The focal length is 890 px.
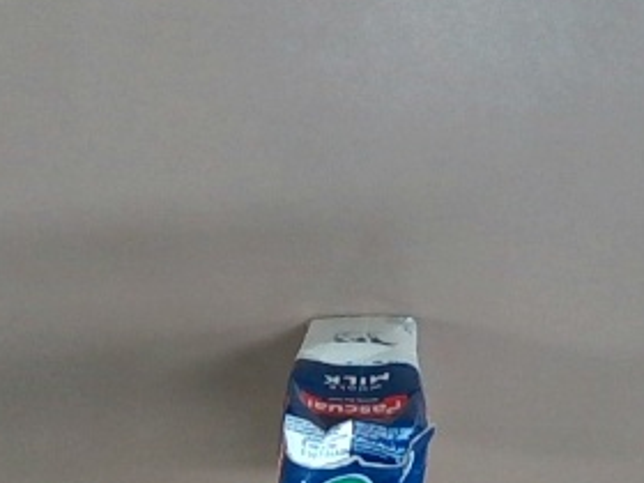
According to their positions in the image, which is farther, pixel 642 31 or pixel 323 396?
pixel 642 31

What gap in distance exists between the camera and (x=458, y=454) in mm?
634

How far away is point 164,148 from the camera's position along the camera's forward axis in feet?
1.985

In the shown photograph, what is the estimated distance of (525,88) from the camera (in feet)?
1.947

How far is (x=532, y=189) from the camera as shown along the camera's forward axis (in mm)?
604

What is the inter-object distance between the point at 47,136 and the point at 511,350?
35.2cm

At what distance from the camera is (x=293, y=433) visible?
0.425 meters

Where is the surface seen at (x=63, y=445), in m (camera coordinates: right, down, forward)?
(-0.185, 0.146, 0.639)

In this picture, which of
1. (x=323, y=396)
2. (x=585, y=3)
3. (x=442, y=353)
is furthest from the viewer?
(x=442, y=353)

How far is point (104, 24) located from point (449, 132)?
242 mm

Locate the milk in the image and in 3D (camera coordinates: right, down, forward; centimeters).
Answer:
(355, 454), at (1.6, 10.1, 42.6)

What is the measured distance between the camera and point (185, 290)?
2.034ft

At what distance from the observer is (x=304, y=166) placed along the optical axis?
605 millimetres

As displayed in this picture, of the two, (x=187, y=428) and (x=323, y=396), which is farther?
(x=187, y=428)

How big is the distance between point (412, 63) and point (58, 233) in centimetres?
26.9

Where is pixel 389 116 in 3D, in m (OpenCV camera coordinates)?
(0.046, -0.084, 0.598)

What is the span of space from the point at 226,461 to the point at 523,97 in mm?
327

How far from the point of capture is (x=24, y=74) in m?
0.599
